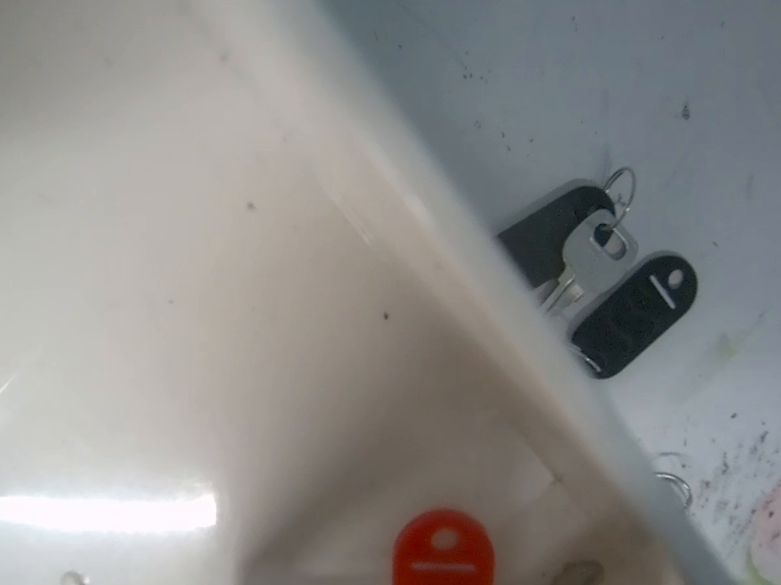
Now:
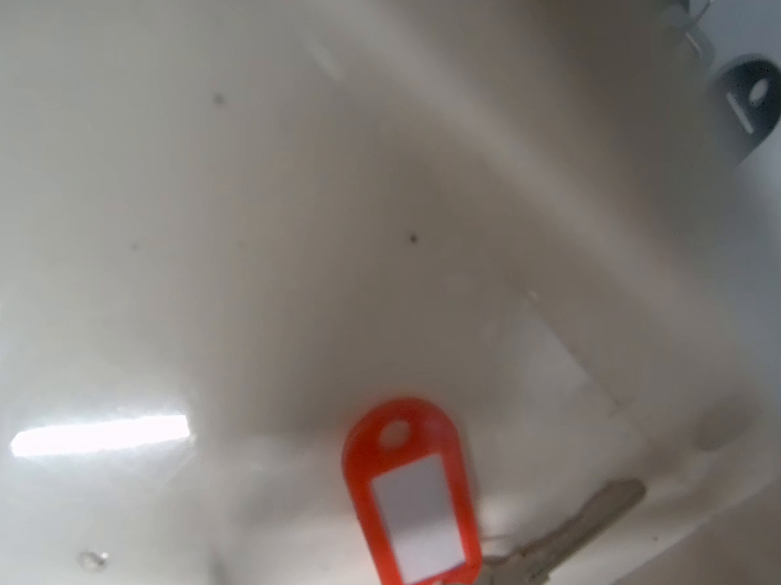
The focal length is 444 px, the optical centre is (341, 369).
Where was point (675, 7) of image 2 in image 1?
[604, 211]
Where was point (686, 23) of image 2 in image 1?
[613, 222]
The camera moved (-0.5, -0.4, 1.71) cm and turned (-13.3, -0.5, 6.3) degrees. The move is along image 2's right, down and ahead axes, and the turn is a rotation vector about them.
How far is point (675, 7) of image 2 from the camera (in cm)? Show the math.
Match in image 1: (604, 211)
Lens distortion: small, but non-square pixels can throw off triangulation
Depth: about 11.6 cm
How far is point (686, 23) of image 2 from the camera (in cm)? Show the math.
Match in image 1: (613, 222)
Lens distortion: small, but non-square pixels can throw off triangulation
Depth: about 11.8 cm
